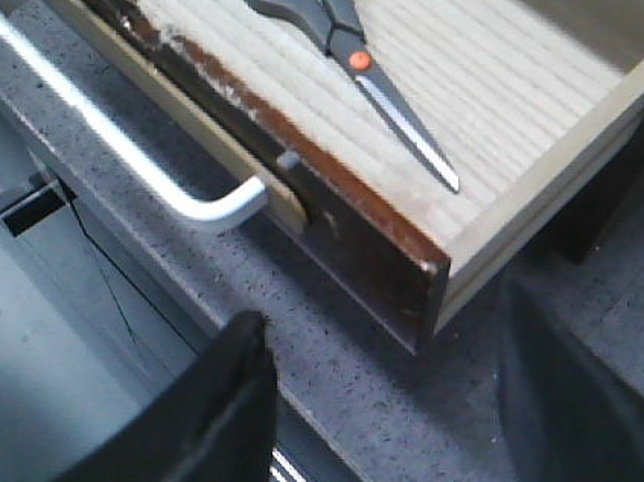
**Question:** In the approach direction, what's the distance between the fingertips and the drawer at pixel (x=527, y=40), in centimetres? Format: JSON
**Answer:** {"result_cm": 26.6}

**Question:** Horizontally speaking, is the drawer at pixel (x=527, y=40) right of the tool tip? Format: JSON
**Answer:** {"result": true}

